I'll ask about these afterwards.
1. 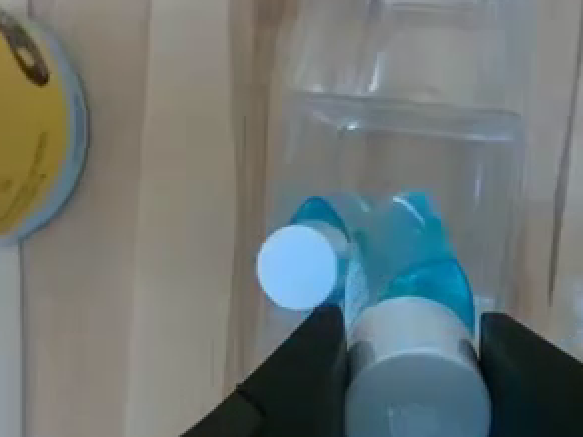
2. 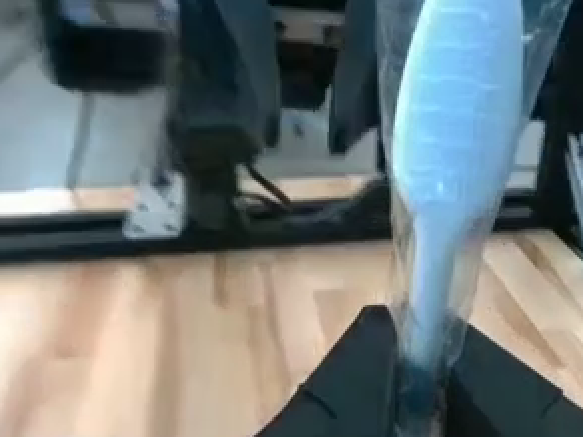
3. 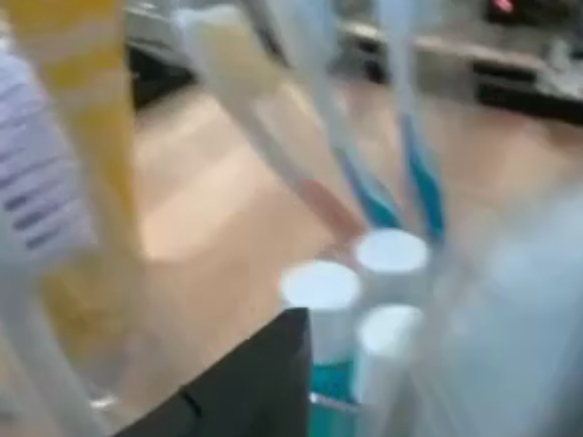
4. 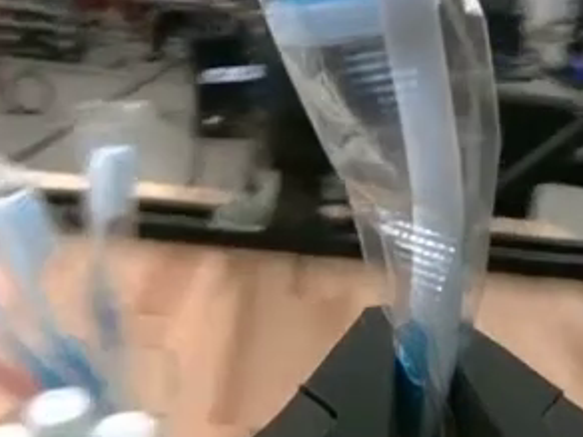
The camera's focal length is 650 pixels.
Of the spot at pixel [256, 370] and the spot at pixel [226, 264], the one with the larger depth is the spot at pixel [226, 264].
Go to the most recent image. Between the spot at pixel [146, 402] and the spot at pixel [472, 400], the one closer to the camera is the spot at pixel [472, 400].
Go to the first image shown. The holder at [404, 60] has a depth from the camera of 26.6 cm.
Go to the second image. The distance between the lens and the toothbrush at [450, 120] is 8.2 cm.
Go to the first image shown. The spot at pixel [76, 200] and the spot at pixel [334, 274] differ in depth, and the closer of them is the spot at pixel [334, 274].
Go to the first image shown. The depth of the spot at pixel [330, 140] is 27.5 cm.
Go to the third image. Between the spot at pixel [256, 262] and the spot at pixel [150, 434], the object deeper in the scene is the spot at pixel [256, 262].
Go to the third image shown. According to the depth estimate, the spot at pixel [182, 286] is 33.7 cm from the camera.
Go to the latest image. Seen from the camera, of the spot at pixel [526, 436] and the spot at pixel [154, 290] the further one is the spot at pixel [154, 290].
